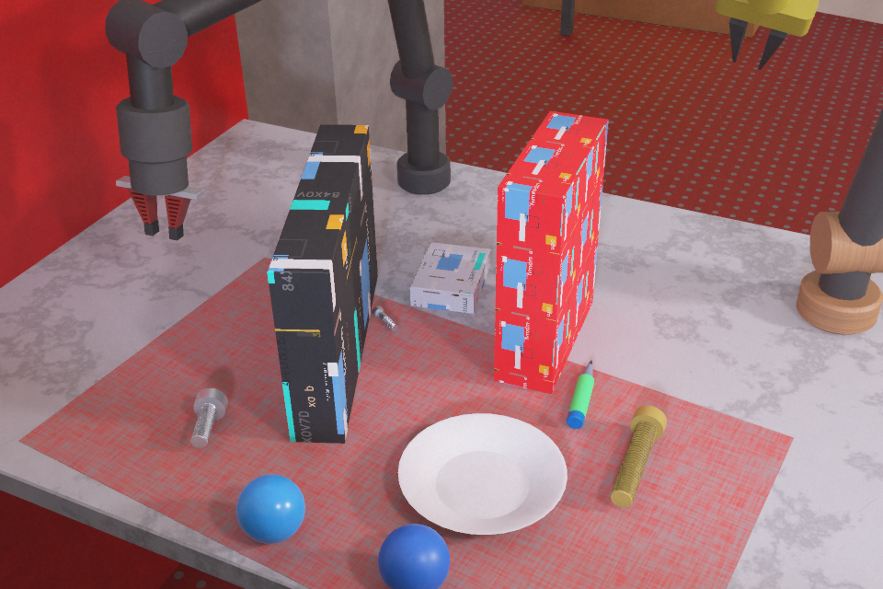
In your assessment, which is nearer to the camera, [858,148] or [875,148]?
[875,148]

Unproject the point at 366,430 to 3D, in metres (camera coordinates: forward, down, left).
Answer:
(0.964, 0.129, 0.071)

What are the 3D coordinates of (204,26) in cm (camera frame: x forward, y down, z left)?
(100.2, -26.5, 23.4)

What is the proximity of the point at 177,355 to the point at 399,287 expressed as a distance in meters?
0.259

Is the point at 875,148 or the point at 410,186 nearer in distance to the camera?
the point at 875,148

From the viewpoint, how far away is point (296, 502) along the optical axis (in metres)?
0.831

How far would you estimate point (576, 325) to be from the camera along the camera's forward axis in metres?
1.057

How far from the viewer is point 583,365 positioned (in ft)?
3.409

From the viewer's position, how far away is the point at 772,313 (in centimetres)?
110.8

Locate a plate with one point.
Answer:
[482,474]

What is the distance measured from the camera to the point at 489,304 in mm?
1131

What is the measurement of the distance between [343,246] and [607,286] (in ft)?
1.211

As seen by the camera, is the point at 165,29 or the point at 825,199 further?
the point at 825,199

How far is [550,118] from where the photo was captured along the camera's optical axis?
1003mm

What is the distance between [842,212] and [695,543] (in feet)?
1.278

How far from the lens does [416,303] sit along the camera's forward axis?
1125 millimetres

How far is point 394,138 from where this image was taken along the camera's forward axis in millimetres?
2430

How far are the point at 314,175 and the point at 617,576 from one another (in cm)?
46.2
